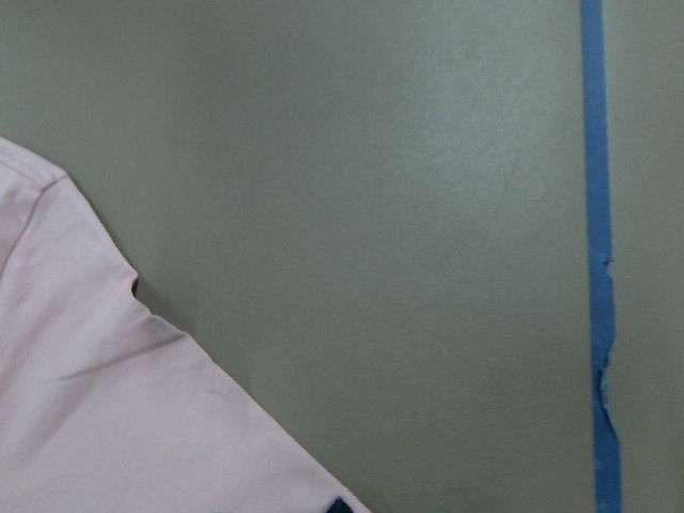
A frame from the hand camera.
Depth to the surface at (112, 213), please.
From where the picture was taken, the surface at (112, 213) is about 23.4 cm away.
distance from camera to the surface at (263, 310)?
The estimated depth of the surface at (263, 310) from the camera is 21.7 cm.
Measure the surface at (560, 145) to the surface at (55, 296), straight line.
A straight line from the surface at (560, 145) to the surface at (55, 296) would be 23.9 cm long.
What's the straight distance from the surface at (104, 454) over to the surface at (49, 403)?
The surface at (104, 454) and the surface at (49, 403) sit about 3.4 cm from each other.
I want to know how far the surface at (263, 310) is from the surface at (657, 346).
Measured point to point, the surface at (263, 310) and the surface at (657, 346) are 16.3 cm apart.
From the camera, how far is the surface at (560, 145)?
The surface at (560, 145) sits 22.0 cm from the camera.
